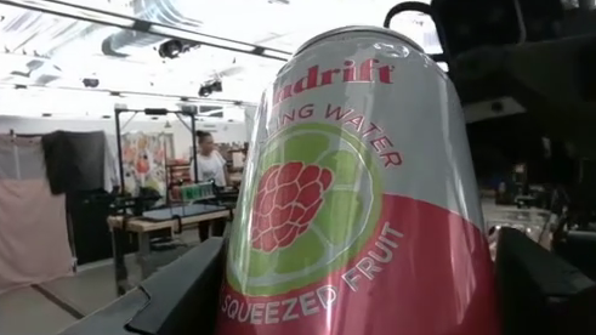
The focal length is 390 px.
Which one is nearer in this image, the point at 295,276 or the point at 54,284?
the point at 295,276

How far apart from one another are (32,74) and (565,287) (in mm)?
5523

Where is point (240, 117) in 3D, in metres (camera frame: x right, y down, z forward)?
(-0.823, -0.716, 5.646)

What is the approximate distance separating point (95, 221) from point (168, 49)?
87.52 inches

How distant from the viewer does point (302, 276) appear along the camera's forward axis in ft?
0.232

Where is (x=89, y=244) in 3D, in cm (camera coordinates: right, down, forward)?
(-248.4, 91.4, 450.9)

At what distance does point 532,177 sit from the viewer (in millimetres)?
222

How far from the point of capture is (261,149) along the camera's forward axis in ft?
0.303

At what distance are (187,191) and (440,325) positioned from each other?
152.46 inches

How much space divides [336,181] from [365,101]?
2.1cm

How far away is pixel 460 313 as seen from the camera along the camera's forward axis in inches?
2.73

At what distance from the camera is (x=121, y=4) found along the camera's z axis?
353.3 cm

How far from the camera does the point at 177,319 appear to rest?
0.222 ft

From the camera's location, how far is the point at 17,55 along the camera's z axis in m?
4.145

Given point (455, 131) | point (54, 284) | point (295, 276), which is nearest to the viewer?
point (295, 276)

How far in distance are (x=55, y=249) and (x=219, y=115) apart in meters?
2.604

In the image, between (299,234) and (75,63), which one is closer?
(299,234)

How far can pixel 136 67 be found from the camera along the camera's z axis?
507.9 centimetres

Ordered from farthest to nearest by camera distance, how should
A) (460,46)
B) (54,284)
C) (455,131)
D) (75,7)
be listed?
(54,284)
(75,7)
(460,46)
(455,131)

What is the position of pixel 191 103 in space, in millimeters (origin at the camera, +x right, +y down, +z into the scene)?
(-1459, -864, 5341)

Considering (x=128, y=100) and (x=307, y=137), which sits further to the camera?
(x=128, y=100)

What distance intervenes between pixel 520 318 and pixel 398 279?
2.5 centimetres

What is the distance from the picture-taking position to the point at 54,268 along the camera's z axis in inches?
166.97
